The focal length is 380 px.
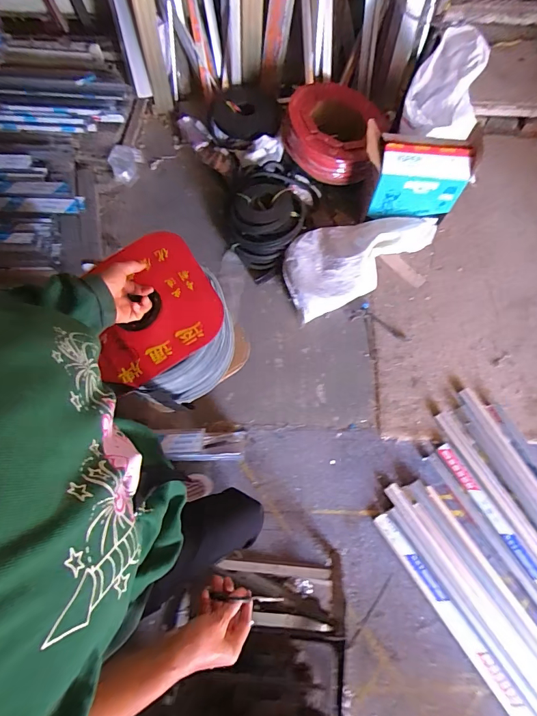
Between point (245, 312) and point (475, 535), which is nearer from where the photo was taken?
point (475, 535)

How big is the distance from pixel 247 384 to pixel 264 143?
1.156 metres

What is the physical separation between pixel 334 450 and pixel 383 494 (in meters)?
0.239

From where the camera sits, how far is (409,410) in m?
1.541

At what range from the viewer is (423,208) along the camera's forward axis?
1673 millimetres

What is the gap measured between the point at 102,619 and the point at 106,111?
2.149 metres

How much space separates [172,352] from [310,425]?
958 millimetres

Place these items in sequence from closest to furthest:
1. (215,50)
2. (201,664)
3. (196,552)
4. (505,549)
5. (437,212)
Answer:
(201,664)
(196,552)
(505,549)
(437,212)
(215,50)

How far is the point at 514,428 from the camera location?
1.482 meters

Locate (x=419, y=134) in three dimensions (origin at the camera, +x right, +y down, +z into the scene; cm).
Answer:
(64.8, -95.5, 163.9)

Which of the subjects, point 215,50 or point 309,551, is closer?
point 309,551

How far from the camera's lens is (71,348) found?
0.320m

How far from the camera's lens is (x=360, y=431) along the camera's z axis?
1514mm

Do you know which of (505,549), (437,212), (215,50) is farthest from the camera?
(215,50)

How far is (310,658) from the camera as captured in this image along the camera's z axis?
85.2 centimetres

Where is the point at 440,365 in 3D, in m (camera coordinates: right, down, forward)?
(0.720, 0.030, 1.603)

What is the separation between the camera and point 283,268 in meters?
1.696

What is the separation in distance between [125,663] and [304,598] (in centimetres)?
101.1

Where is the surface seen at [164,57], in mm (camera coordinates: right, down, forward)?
(-545, -1580, 2014)

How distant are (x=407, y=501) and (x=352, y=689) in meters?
0.622

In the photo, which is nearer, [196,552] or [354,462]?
[196,552]

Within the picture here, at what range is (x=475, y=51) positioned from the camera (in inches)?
55.88

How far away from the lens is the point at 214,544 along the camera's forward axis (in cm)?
73.7
